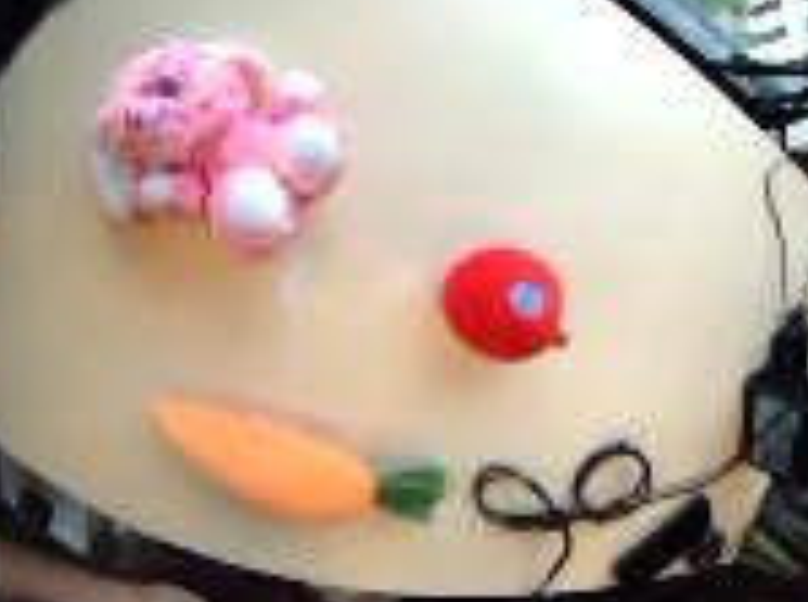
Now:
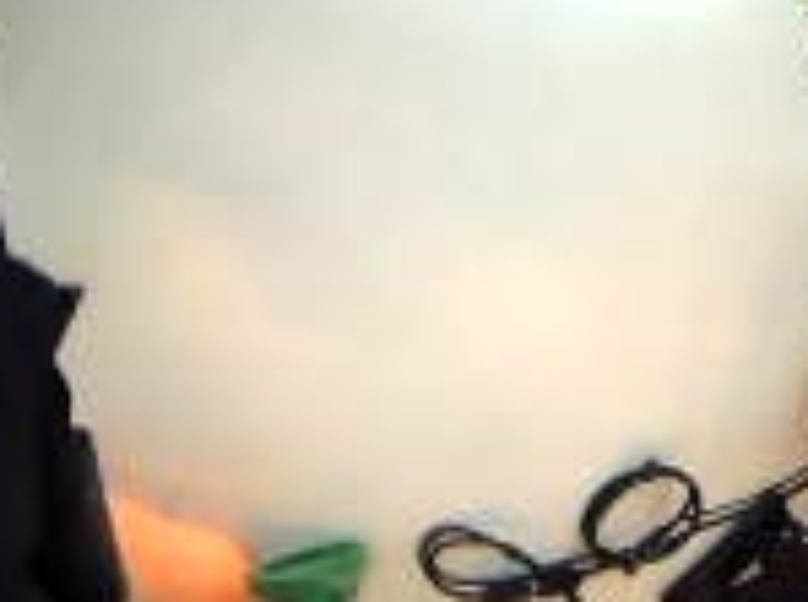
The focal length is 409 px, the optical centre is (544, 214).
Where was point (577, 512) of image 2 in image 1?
[571, 472]
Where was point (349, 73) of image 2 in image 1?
[530, 203]
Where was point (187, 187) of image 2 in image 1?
[436, 243]
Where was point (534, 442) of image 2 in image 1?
[571, 415]
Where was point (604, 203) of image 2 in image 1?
[629, 289]
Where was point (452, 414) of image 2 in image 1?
[537, 390]
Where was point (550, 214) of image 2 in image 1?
[604, 290]
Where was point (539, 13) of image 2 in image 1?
[617, 186]
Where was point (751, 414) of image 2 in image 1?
[686, 431]
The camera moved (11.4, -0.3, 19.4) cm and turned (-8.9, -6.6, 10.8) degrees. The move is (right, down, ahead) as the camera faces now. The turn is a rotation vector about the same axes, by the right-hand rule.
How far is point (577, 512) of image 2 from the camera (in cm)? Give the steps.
Same point in image 1: (571, 472)
Lens distortion: too large to triangulate
Depth by eye ≈ 24.1 cm
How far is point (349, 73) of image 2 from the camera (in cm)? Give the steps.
Same point in image 1: (530, 203)
Lens distortion: too large to triangulate
Depth by eye ≈ 17.5 cm
